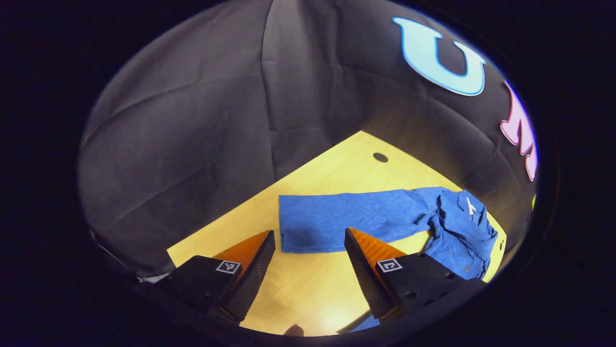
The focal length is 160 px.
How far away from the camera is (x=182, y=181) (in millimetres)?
403

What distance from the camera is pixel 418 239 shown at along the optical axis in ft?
0.80

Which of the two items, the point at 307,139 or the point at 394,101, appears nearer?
the point at 394,101

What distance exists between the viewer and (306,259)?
0.749 feet

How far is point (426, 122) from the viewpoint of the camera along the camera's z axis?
0.34m

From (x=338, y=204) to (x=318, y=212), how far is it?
0.05 metres

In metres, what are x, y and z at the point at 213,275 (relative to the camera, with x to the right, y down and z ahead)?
(-0.051, 0.061, 0.055)

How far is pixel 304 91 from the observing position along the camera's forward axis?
1.587 feet

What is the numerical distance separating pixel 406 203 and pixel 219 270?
0.38m

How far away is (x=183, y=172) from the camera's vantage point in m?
0.39

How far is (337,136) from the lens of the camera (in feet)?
2.04

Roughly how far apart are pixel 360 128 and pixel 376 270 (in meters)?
0.56

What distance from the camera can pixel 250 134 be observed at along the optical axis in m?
0.51

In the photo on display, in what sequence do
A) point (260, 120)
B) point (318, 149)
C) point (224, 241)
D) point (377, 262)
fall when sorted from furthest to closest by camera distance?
1. point (318, 149)
2. point (260, 120)
3. point (224, 241)
4. point (377, 262)

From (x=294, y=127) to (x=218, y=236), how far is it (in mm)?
505

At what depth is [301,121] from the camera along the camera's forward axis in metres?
0.57

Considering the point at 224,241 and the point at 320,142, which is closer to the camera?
the point at 224,241

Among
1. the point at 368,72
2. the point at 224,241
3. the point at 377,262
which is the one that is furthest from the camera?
the point at 368,72

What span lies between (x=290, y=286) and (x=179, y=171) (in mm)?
496

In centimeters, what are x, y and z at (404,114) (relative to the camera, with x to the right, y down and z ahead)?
(30.8, -22.4, 37.9)

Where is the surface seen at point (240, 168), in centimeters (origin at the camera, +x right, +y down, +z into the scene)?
(-26.2, -3.9, 55.8)

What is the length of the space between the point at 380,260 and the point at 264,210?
0.26 meters
